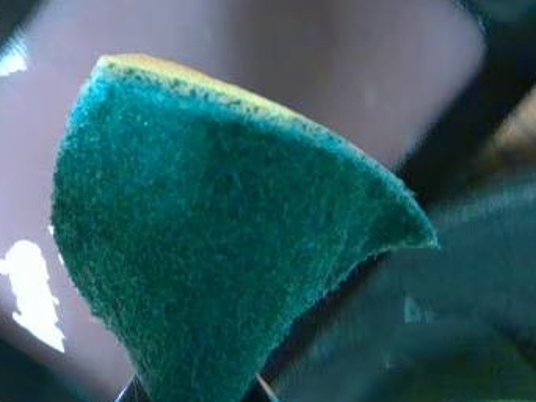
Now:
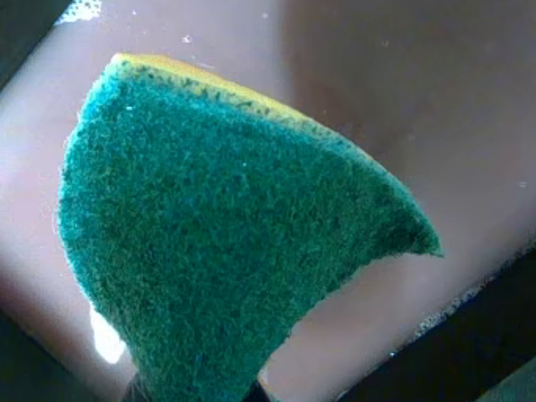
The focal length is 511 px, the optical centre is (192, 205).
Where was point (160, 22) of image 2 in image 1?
[75, 69]
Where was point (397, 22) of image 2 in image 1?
[251, 56]
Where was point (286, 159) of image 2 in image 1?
moved
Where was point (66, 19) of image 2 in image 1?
out of view
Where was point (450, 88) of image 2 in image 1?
[295, 100]
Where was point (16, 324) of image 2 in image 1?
out of view
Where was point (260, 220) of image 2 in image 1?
moved
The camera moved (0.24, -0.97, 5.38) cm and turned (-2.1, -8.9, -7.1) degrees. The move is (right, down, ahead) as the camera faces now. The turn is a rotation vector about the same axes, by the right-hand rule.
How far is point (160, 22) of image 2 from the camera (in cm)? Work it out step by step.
Match in image 1: (75, 69)
Lens distortion: small
Corrected for the turn = (75, 69) rotated by (2.1, 8.9, 7.1) degrees = (174, 43)
Parallax in y = 43 - 22 = 21 px
Pixels from centre = 43 - 205 = -162 px
Depth = (focal length × move down - pixels from centre × move ahead) / parallax = (511 × (-0.97) - (-162) × 5.38) / 21 = (-495.67 - (-871.56)) / 21 = 375.89 / 21 = 17.9 cm
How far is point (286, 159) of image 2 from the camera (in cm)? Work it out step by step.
Match in image 1: it moved, so can't triangulate
Estimated depth ≈ 6.3 cm
